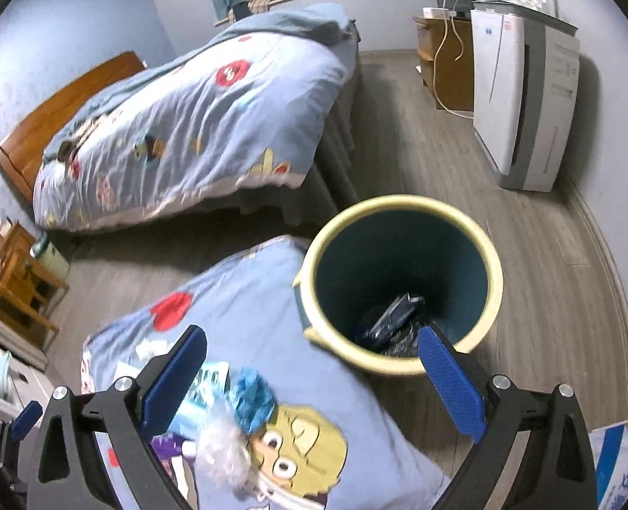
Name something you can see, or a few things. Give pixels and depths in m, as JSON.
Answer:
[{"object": "yellow-rimmed teal bin", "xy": [401, 276], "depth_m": 0.486}]

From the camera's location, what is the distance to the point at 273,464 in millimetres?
225

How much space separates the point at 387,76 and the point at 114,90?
1.796 metres

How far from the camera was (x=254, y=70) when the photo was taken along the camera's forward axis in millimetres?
391

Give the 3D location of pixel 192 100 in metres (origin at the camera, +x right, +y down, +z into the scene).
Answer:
(-0.262, -0.336, 0.455)

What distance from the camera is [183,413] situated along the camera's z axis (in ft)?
0.855

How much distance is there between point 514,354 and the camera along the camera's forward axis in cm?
40.9

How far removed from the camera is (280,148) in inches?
14.30

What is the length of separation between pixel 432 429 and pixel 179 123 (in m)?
0.832

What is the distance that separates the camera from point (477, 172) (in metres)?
0.756

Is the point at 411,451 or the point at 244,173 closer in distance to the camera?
the point at 411,451

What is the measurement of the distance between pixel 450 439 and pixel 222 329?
45.5 centimetres

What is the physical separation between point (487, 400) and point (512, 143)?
824 mm

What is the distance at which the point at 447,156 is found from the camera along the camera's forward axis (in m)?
0.840

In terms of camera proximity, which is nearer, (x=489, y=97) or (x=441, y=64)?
(x=489, y=97)

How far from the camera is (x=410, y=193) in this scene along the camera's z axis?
76.2cm

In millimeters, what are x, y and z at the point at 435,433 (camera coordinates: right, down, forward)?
(228, 335, 372)

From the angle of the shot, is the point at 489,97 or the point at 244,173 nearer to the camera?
the point at 244,173
